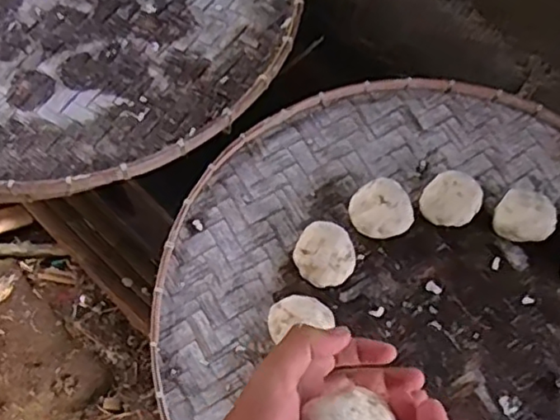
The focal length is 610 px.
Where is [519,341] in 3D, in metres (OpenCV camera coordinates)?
(0.287, 0.168, 0.791)

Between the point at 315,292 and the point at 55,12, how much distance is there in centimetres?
56.2

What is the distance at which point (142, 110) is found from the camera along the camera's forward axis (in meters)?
0.85

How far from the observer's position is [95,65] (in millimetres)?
885

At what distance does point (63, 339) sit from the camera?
131.5 cm

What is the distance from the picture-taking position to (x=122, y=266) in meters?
1.02

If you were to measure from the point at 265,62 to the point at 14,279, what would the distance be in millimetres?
819

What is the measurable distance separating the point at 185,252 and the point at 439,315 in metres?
0.33

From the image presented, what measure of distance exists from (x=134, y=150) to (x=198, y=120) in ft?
0.32

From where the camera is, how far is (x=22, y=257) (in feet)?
4.51

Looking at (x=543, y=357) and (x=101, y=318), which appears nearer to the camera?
(x=543, y=357)

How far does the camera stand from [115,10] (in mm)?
931

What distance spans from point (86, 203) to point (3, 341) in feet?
1.67

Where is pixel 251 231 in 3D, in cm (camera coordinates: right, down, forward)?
(-4.3, 3.2, 80.4)

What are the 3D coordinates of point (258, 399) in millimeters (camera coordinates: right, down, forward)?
(-13, 109, 338)

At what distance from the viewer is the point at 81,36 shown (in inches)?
35.61

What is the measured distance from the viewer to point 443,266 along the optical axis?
829 mm

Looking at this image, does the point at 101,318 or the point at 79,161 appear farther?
the point at 101,318

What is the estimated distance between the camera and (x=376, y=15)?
1163 millimetres

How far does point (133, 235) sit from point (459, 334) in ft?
1.73
